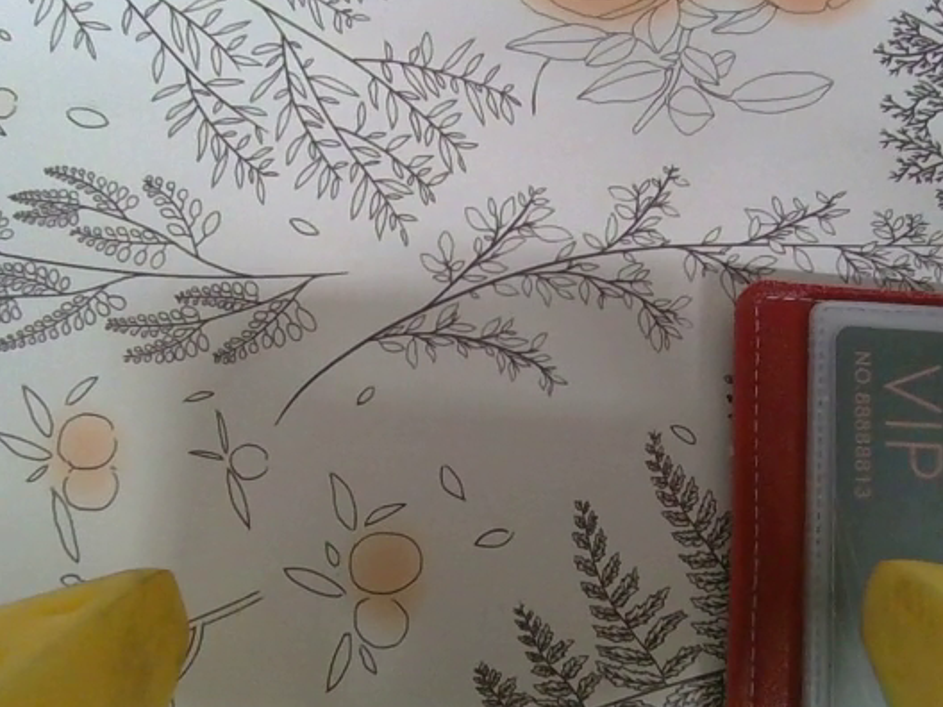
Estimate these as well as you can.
[INFO] the red card holder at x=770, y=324 vertical alignment error from the tool axis, hand camera (mm; positive means up): 22
[INFO] offset from gripper axis to the grey-looking credit card (mm; positive means right and up): (72, 10)
[INFO] the red card holder forward distance from tips along the gripper's axis (mm): 41
[INFO] L/R offset from the jaws to the red card holder (mm; count right as positive): 43
[INFO] fingertips to the grey-looking credit card along approach axis (mm): 33
